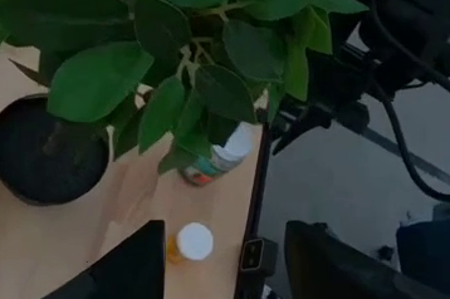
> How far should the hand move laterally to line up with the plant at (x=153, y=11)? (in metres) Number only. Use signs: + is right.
-0.023
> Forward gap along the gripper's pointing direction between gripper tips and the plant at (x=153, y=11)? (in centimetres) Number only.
5.4
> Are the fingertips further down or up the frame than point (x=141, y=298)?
up
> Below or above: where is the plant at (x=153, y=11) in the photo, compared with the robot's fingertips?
above
